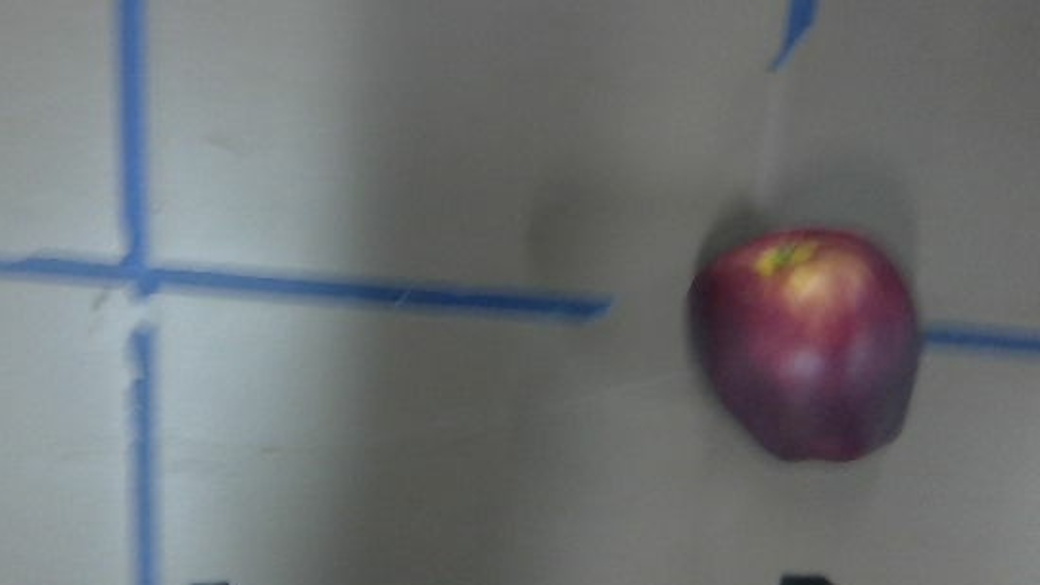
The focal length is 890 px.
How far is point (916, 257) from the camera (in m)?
0.35
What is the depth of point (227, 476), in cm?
36.8
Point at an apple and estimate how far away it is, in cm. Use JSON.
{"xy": [803, 313], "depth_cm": 29.0}
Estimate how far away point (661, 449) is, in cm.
36.7
